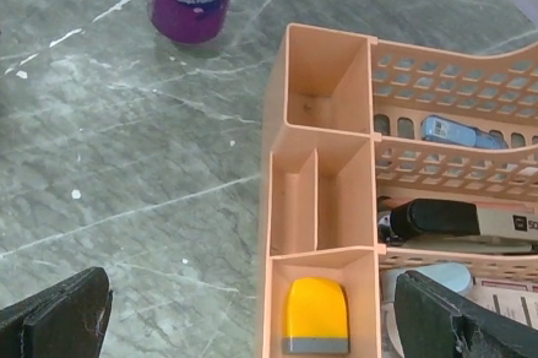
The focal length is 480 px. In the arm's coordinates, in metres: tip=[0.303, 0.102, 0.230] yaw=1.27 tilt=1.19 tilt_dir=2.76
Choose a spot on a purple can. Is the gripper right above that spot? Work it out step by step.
Purple can: at (189, 15)
Where the gripper would land: (207, 329)
Error right in the image ≈ -0.027 m
Error up in the image ≈ 0.230 m
Image right, in the arm's axes = (cos(yaw), sin(yaw)) = (cos(1.27), sin(1.27)) = (0.296, 0.955)
Image up, in the arm's axes = (-sin(yaw), cos(yaw)) = (-0.955, 0.296)
Move = error right · image right + error up · image up = -0.027 · (0.296, 0.955) + 0.230 · (-0.955, 0.296) = (-0.228, 0.042) m
Goal = tip + move = (0.303, 0.102) + (-0.228, 0.042) = (0.075, 0.144) m
Length of the move = √((-0.228)² + 0.042²) = 0.232 m
Lined up (within 0.02 m)? 0.232 ≥ 0.02, so no
